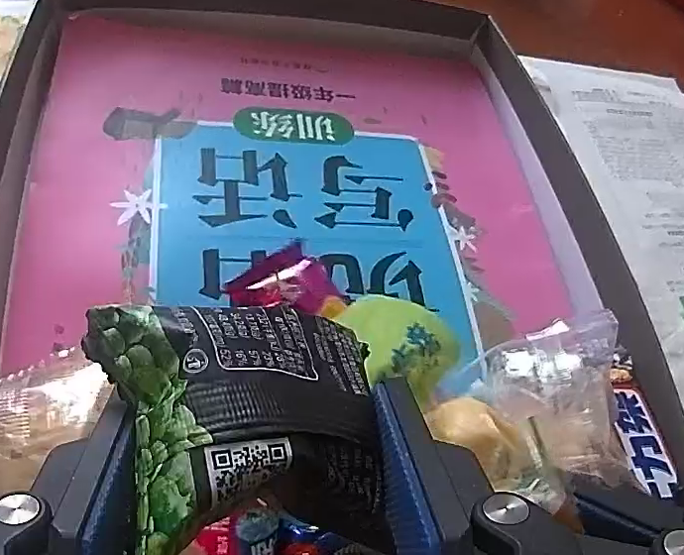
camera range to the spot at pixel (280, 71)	26.8 centimeters.
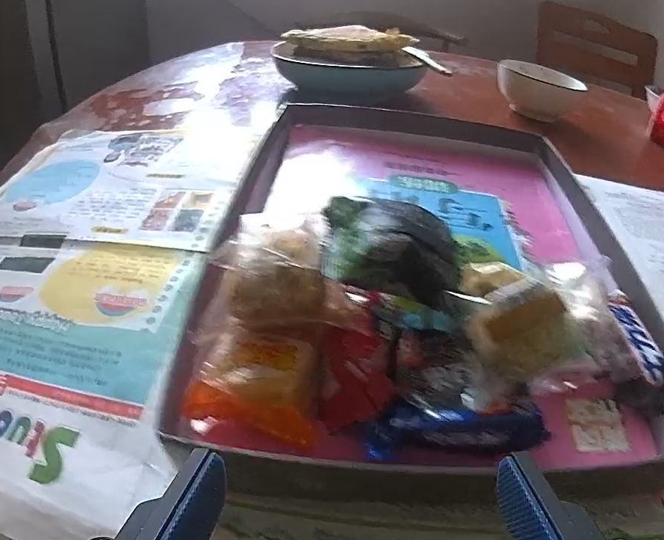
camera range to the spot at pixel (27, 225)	30.2 centimeters.
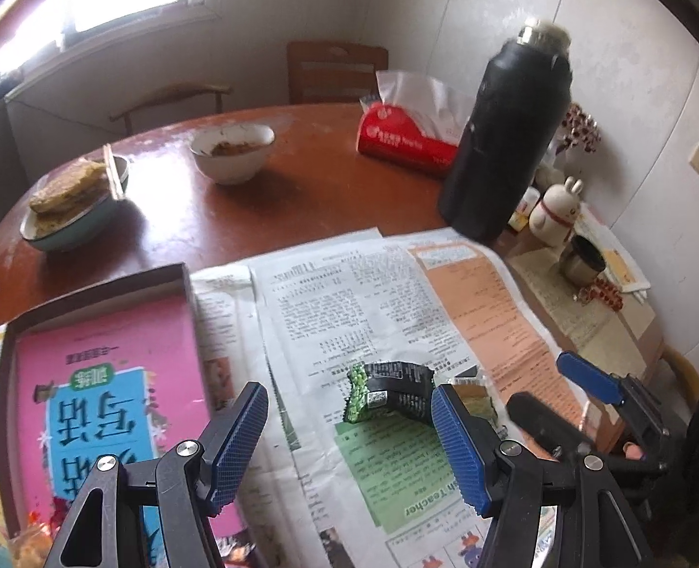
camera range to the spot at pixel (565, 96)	20.8 centimeters.
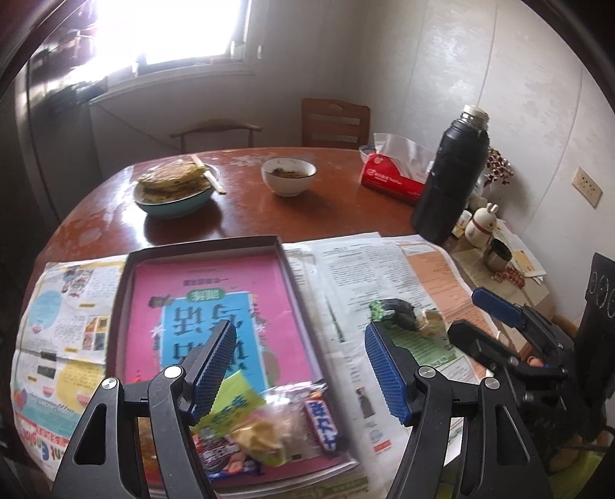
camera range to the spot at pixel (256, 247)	33.7 centimeters.
